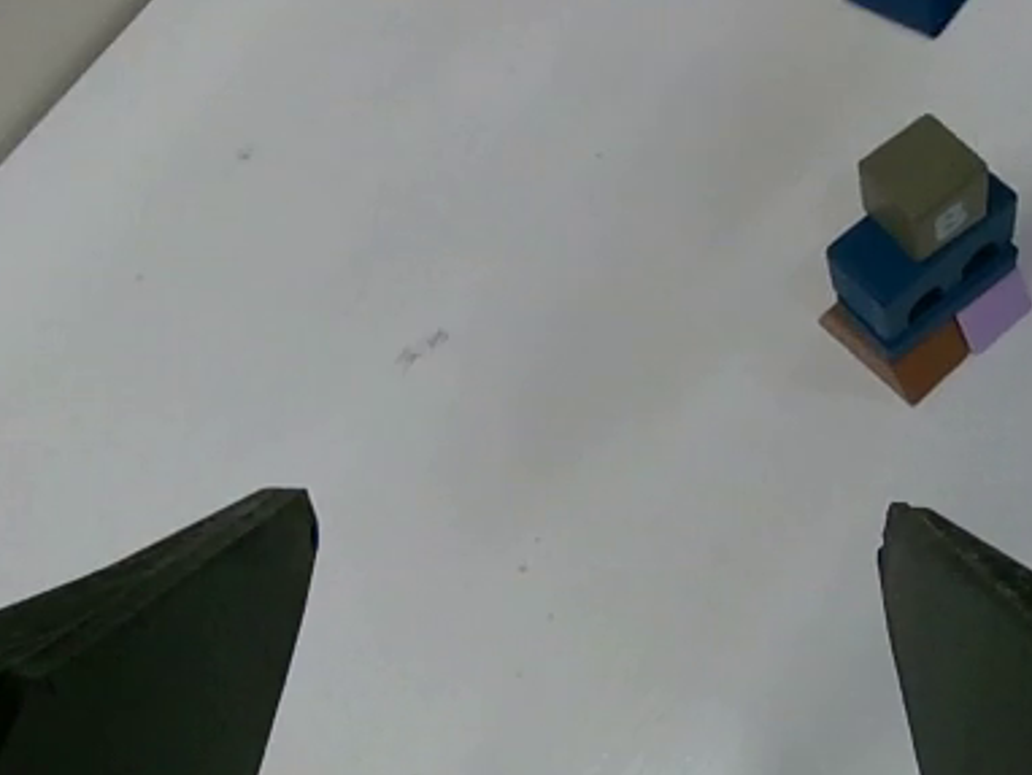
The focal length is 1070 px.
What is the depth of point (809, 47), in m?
0.477
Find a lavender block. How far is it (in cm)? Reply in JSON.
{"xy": [984, 322], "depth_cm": 39.3}
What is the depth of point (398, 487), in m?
0.448
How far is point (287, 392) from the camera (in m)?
0.482
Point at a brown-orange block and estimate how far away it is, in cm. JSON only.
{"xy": [922, 368], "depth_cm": 39.2}
